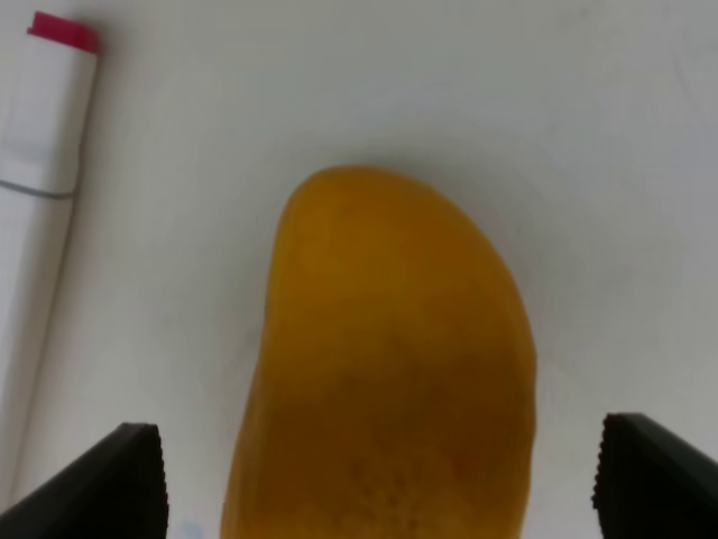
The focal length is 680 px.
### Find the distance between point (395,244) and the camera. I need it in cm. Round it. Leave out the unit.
12

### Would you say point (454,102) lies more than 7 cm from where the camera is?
yes

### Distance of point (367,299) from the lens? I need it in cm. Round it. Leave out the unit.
12

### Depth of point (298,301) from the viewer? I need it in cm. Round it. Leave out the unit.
12

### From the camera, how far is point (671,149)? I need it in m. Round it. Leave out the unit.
0.16

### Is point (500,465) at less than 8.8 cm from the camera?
no

